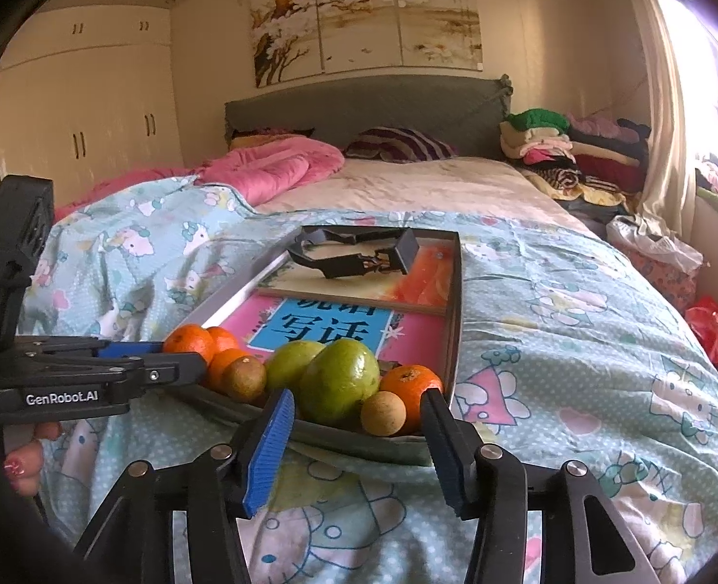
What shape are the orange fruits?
Roughly round
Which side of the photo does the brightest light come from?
The right side
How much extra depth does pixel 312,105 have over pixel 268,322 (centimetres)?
162.2 centimetres.
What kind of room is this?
A bedroom
